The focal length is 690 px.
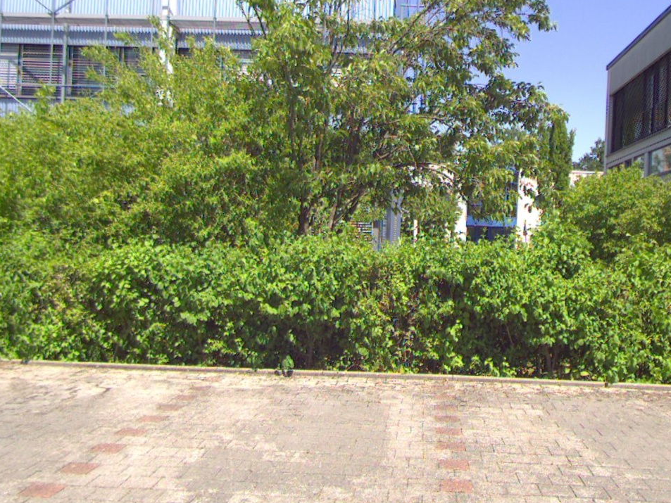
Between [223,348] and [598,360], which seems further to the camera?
[223,348]

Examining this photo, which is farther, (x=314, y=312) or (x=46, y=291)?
(x=46, y=291)

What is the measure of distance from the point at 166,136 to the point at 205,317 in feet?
9.98

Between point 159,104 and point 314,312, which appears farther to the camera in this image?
point 159,104

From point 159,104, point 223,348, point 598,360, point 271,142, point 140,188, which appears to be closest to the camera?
point 598,360

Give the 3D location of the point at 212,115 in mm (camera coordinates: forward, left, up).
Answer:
(8947, 1568, 1684)

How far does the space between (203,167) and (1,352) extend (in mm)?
3015

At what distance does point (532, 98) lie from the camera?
10520mm

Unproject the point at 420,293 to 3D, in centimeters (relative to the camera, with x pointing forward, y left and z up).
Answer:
(761, -94, -44)

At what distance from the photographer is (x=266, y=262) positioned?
7656mm

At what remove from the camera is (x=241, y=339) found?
26.1 feet

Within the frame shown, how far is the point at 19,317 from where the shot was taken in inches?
325

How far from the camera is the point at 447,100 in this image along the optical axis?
33.8 ft

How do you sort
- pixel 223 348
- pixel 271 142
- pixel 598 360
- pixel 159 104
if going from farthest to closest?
pixel 271 142 > pixel 159 104 > pixel 223 348 > pixel 598 360

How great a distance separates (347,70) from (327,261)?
90.3 inches

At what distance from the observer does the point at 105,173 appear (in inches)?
353

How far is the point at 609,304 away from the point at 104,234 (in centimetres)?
594

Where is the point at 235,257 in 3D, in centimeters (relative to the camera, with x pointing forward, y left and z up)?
(782, 111, -6)

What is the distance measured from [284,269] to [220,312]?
0.91 m

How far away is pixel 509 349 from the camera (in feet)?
24.9

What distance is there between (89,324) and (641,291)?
6214 mm

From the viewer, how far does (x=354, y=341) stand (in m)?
7.79

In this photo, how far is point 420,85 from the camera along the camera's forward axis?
10.8 meters
